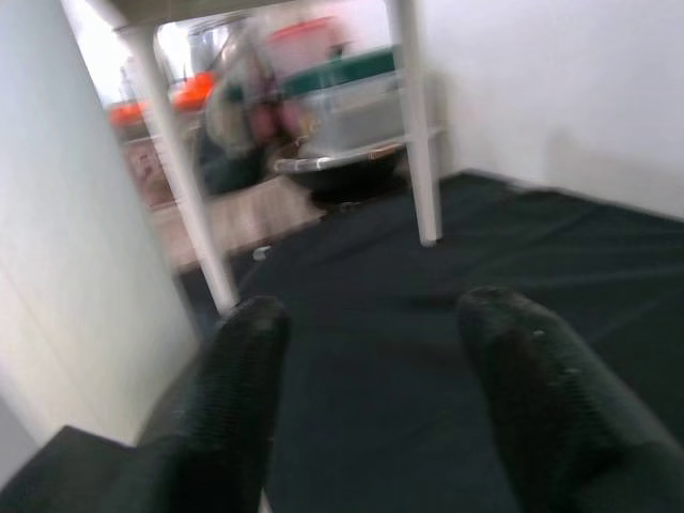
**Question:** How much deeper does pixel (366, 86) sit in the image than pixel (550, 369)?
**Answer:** ~1.00 meters.

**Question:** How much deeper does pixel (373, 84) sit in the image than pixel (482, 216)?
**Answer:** ~0.18 meters.

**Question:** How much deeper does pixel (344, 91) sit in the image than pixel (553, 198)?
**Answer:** ~0.20 meters.

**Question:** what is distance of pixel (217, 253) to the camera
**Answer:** ~0.74 meters.

